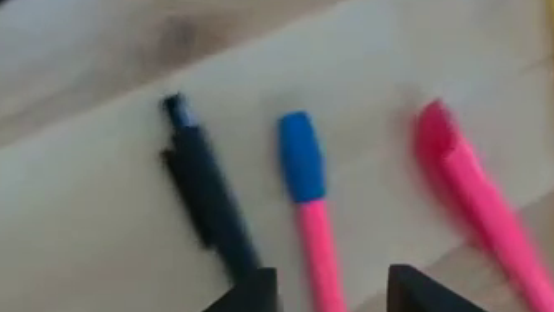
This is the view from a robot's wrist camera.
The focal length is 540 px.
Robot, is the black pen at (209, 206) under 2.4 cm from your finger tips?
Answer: No
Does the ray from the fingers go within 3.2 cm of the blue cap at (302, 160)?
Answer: Yes
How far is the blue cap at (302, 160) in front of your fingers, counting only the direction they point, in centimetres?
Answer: Looks like 5.1 cm.
